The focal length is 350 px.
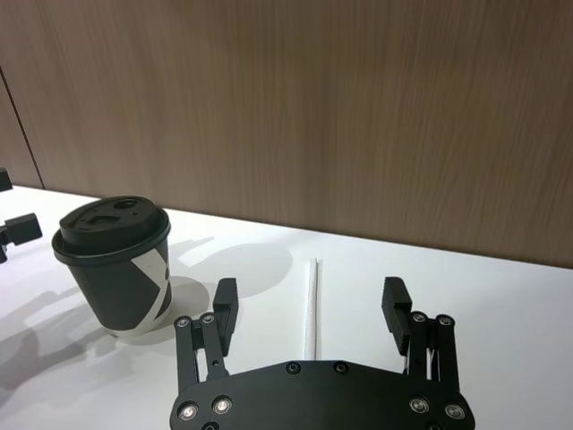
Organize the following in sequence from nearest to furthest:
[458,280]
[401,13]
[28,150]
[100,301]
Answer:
1. [100,301]
2. [401,13]
3. [458,280]
4. [28,150]

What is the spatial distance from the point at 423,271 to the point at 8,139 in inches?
26.41

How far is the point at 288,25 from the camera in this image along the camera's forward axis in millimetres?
359

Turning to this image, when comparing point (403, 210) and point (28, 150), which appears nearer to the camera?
point (403, 210)

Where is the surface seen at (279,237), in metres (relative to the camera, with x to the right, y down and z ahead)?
(-0.011, 0.029, 0.448)

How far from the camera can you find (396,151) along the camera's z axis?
382 millimetres

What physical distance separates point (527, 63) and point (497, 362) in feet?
0.847

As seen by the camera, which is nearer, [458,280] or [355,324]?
[355,324]

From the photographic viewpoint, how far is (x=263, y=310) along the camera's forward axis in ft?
1.101

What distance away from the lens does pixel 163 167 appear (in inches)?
19.62

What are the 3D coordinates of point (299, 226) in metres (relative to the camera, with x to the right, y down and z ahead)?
(0.015, 0.015, 0.468)

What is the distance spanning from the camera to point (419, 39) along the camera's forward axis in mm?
327

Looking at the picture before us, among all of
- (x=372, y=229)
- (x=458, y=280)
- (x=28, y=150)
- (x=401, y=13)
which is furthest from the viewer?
(x=28, y=150)

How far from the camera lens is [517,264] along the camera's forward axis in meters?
0.389

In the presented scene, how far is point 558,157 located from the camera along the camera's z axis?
0.332 meters

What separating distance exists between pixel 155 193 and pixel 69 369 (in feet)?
0.962

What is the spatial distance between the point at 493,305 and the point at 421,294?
67mm

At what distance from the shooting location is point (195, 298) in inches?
13.81

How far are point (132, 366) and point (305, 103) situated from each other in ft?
1.004

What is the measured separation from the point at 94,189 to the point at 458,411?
59.9 centimetres

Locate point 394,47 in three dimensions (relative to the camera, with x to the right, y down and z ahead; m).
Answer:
(0.102, -0.162, 0.337)

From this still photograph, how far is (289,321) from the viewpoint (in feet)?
1.059
